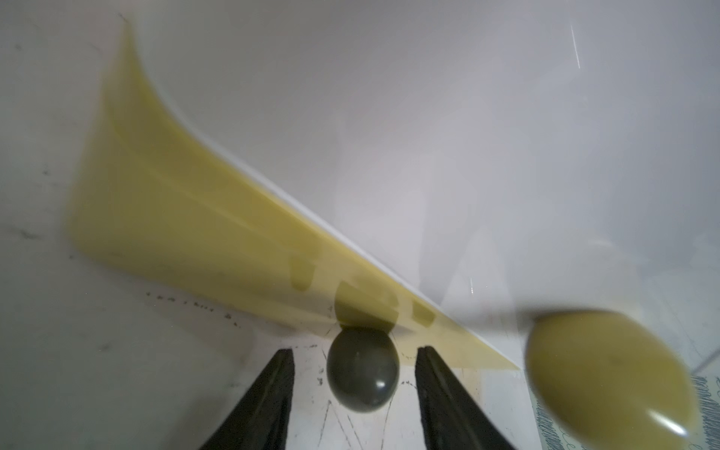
If the camera were centred on the dark grey ball knob at 364,370 and should pan to centre the yellow knob at 608,370, which pan direction would be an error, right or left?
=> left
Would the yellow knob at 608,370 need a longer hook than the dark grey ball knob at 364,370 to pull it in to the camera?
=> no
From the camera's viewpoint, should the dark grey ball knob at 364,370 be moved left or right to close the sideways gap to the yellow knob at 608,370?
=> right
Would the lens need a shorter focus distance for the yellow knob at 608,370 than for the dark grey ball knob at 364,370?
=> yes
